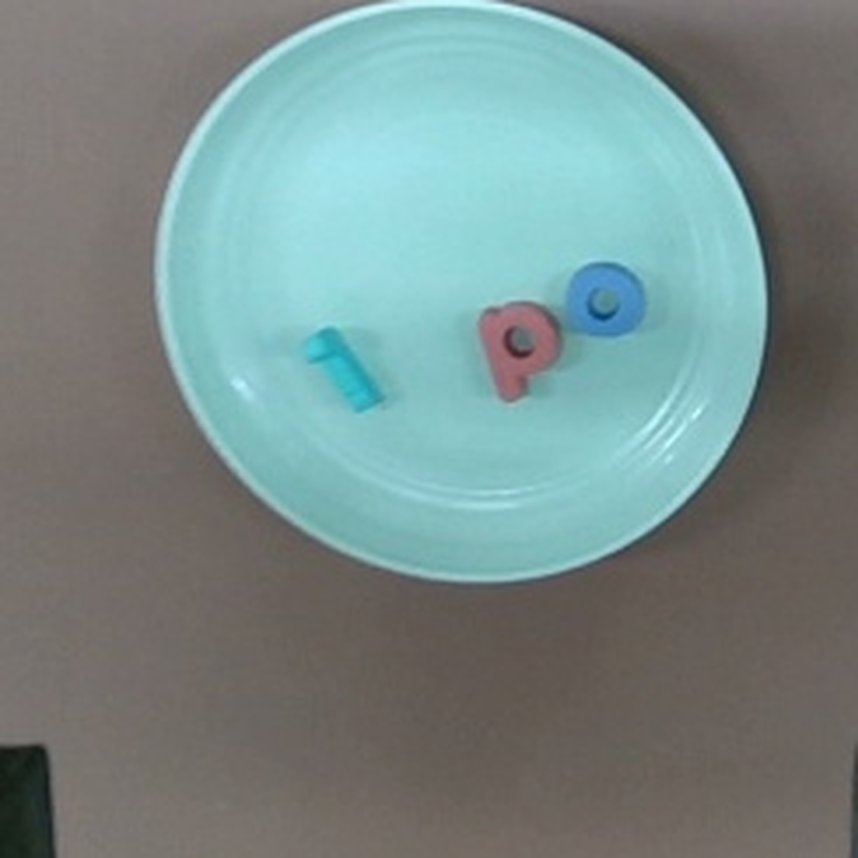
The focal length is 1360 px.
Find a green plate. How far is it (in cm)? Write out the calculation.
Pixel: (418, 166)
Edge pixels: (159, 290), (765, 290)
Size in pixels = 765 - 159 = 606 px
True size ~ 19.9 cm
Distance from the camera = focal length * true size / size in pixels = 1360 * 19.9 / 606 = 44.7 cm
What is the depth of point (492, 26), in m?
0.42
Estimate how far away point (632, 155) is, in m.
0.43
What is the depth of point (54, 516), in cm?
51.0
